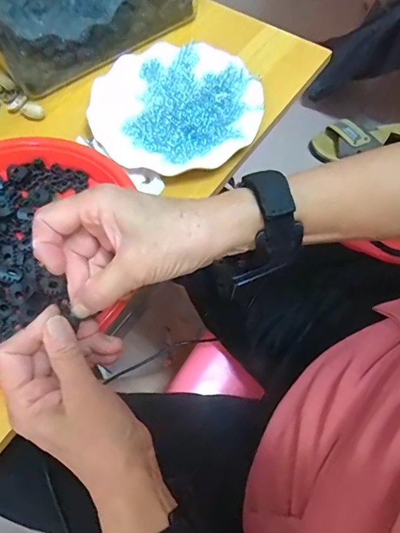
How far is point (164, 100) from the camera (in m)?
0.432
